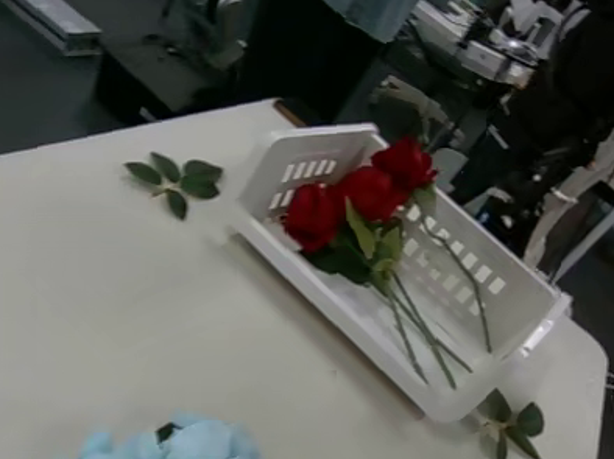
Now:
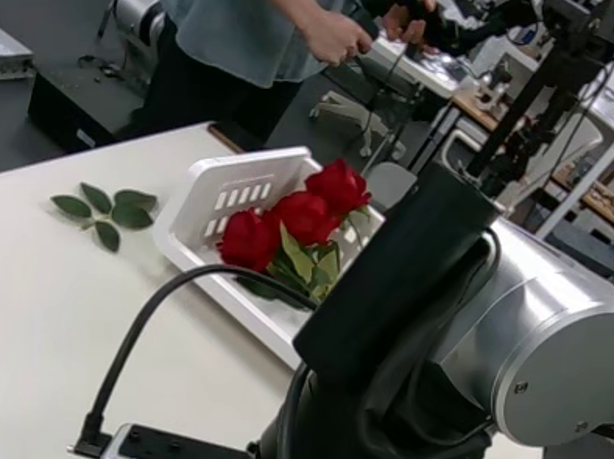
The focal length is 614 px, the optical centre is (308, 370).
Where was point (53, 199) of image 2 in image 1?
[125, 166]
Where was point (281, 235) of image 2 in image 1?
[345, 209]
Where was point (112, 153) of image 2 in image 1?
[181, 124]
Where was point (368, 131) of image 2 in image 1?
[426, 119]
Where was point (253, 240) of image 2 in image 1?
[317, 213]
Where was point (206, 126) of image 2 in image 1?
[272, 103]
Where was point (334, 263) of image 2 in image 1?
[397, 240]
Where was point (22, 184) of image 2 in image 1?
[97, 150]
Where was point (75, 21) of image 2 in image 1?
[141, 0]
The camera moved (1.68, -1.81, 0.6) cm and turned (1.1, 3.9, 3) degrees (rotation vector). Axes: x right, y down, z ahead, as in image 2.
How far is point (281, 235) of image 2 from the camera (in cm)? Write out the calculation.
Match in image 1: (345, 209)
Lens distortion: small
Without the rotation = (345, 209) rotated by (-1.1, -3.9, -3) degrees = (295, 221)
Shift in x = 295 - 281 = 14 px
Pixels from centre = 295 - 308 = -13 px
Depth = (focal length * move right - pixels from centre * move ahead) / shift = (614 * 1.68 - (-13) * 0.6) / 14 = (1031.52 - (-7.8)) / 14 = 1039.32 / 14 = 74.2 cm
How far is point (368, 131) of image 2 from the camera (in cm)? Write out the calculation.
Match in image 1: (426, 119)
Lens distortion: small
Without the rotation = (426, 119) rotated by (-1.1, -3.9, -3) degrees = (370, 130)
Shift in x = 370 - 368 = 2 px, too small to triangulate
Depth ≈ 371.5 cm
